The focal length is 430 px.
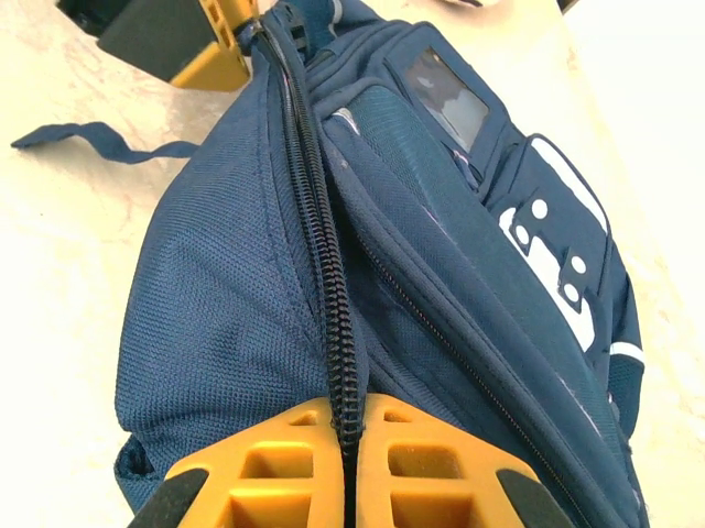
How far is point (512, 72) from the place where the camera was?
503mm

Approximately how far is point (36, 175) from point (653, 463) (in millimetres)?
571

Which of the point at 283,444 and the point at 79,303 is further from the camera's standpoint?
the point at 79,303

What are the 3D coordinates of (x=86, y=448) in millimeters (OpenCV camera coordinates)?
(-156, 108, 247)

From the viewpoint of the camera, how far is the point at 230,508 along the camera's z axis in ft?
0.19

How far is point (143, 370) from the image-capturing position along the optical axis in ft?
0.33

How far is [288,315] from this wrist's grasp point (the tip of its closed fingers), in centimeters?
2.9

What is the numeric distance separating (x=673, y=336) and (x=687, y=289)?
6.4 centimetres

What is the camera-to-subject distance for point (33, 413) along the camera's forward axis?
243mm

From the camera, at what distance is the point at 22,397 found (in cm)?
24.3

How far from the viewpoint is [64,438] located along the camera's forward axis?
0.24 meters

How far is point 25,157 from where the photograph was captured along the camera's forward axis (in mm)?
279

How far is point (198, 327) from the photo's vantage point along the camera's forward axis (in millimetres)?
101

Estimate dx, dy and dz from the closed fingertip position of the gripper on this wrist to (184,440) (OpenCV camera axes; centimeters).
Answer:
(-4.0, 0.5, 0.4)

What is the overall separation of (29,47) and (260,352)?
0.34m

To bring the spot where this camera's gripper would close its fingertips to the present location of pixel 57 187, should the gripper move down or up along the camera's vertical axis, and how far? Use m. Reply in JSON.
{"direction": "up", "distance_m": 0.085}

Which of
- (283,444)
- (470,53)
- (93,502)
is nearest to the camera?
(283,444)

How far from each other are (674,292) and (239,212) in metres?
0.57

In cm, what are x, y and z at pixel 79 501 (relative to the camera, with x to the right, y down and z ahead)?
(-15.5, 13.4, 24.0)

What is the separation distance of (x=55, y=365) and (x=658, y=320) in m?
0.56

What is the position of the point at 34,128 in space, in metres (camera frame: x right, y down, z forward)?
(-0.214, -0.091, 0.286)

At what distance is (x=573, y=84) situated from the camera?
0.55m

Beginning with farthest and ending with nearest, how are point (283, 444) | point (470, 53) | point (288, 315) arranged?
point (470, 53) > point (288, 315) > point (283, 444)

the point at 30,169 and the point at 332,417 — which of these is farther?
the point at 30,169

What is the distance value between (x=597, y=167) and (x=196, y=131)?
45.4 cm

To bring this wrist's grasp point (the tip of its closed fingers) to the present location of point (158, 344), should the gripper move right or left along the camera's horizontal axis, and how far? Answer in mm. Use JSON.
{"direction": "left", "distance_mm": 47}
